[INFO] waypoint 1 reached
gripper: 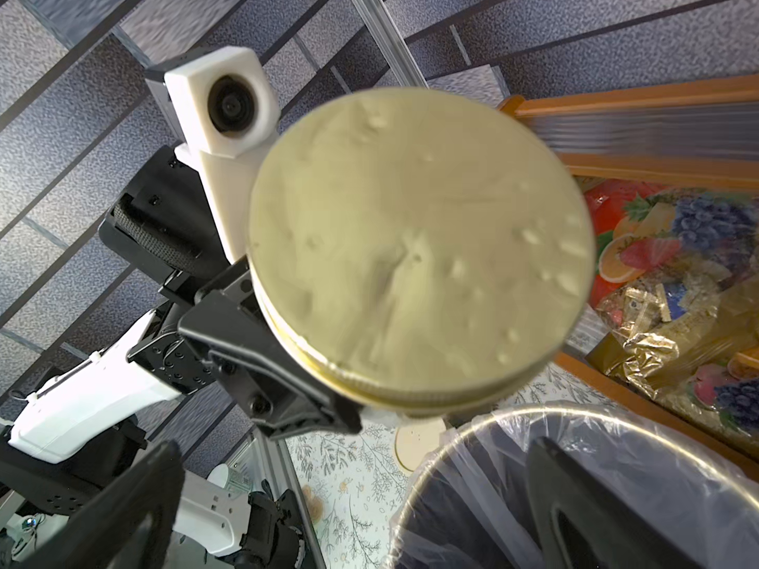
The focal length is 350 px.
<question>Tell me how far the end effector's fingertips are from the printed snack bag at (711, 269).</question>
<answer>358 millimetres</answer>
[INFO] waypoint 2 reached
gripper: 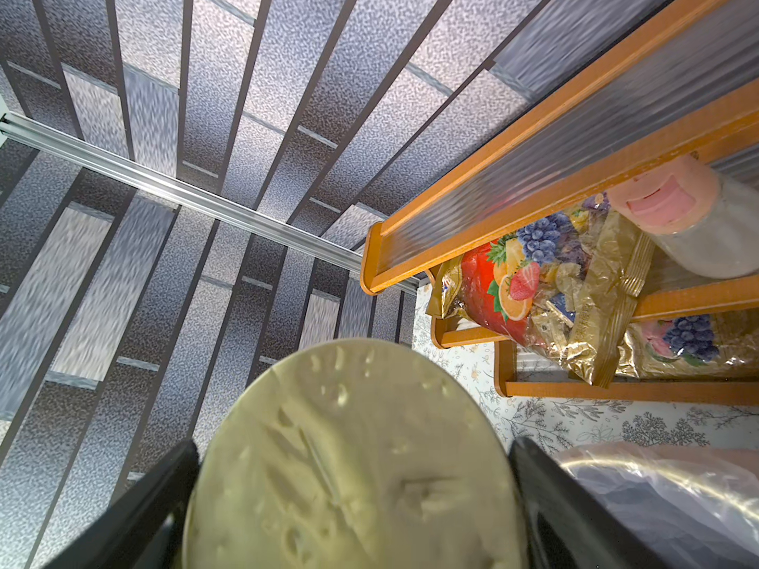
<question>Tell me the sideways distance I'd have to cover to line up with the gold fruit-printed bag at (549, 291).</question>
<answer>Right 198 millimetres</answer>
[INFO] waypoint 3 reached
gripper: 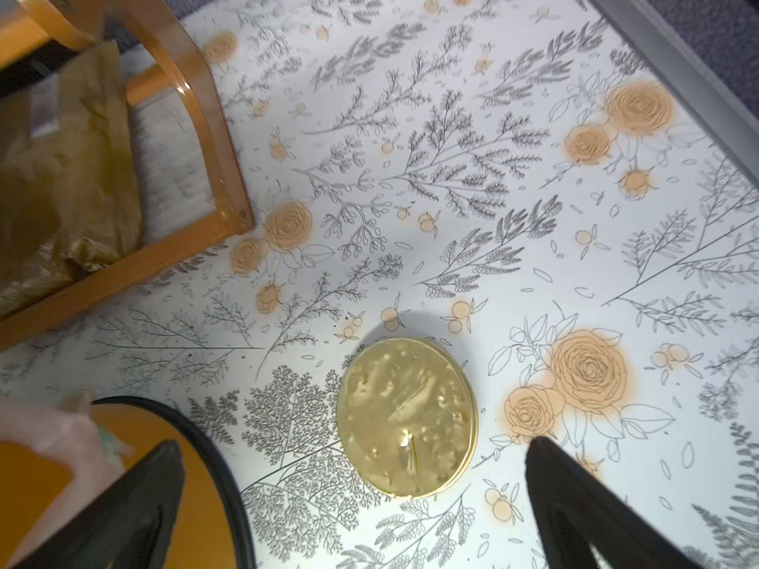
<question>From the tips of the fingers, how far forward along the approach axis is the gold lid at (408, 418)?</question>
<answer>91 millimetres</answer>
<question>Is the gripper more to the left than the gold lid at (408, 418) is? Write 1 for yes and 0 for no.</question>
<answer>1</answer>
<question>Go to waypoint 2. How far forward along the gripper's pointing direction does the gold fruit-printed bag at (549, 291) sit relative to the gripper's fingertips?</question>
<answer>241 millimetres</answer>
